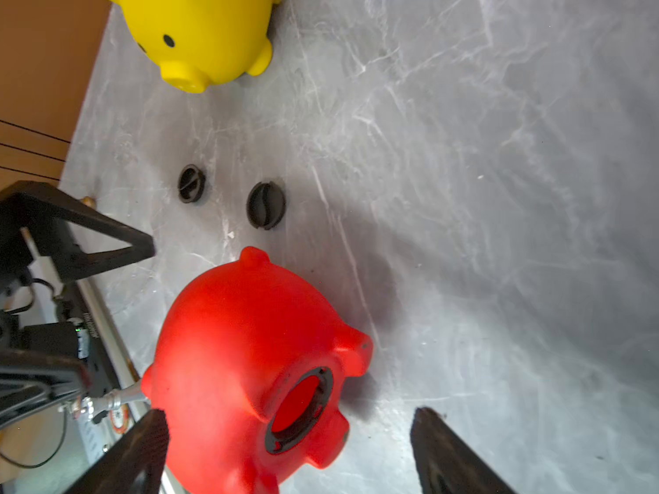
gripper aperture needed for the red piggy bank at 259,353? [cm] 11.3
Which is nearest the camera out of the smooth yellow piggy bank at 206,40 and the red piggy bank at 259,353? red piggy bank
Checking: how far is the red piggy bank at 259,353 from the smooth yellow piggy bank at 206,40? [cm] 18.9
